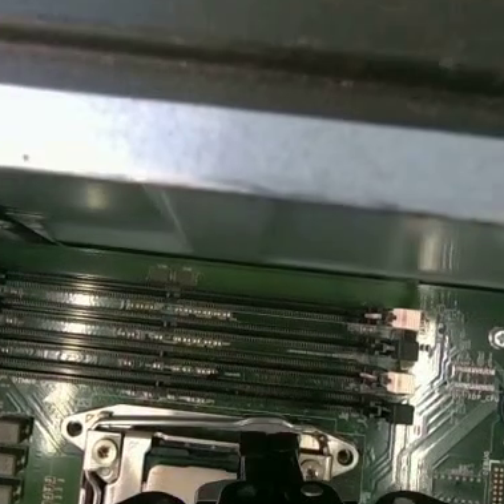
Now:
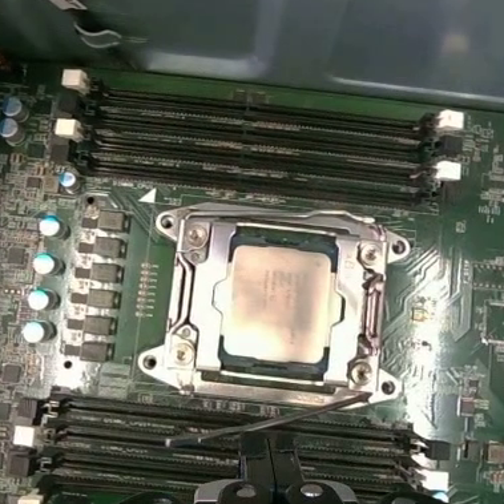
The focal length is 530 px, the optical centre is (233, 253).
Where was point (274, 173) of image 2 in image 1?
[201, 368]
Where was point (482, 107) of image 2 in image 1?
[447, 283]
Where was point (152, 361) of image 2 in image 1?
out of view
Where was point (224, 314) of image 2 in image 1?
out of view
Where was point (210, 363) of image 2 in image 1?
out of view
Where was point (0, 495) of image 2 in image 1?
out of view
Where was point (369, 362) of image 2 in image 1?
out of view
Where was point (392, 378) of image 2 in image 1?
out of view
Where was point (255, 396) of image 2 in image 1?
out of view
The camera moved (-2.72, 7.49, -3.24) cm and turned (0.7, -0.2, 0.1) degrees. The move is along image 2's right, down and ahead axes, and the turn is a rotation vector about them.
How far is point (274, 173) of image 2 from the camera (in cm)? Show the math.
In image 1: (201, 368)
Lens distortion: small
Without the rotation = (201, 368) rotated by (-0.7, 0.2, -0.1) degrees = (203, 375)
Shift in y = 375 - 173 = 202 px
Pixels from centre = 375 - 253 = 122 px
Depth = (focal length * move down - pixels from centre * move ahead) / shift = (530 * 7.49 - 122 * (-3.24)) / 202 = (3969.7 - (-395.28)) / 202 = 4364.98 / 202 = 21.6 cm
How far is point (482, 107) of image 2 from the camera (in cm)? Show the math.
In image 1: (447, 283)
Lens distortion: small
Without the rotation = (447, 283) rotated by (-0.7, 0.2, -0.1) degrees = (449, 289)
Shift in y = 289 - 107 = 182 px
Pixels from centre = 289 - 253 = 36 px
Depth = (focal length * move down - pixels from centre * move ahead) / shift = (530 * 7.49 - 36 * (-3.24)) / 182 = (3969.7 - (-116.64)) / 182 = 4086.34 / 182 = 22.5 cm
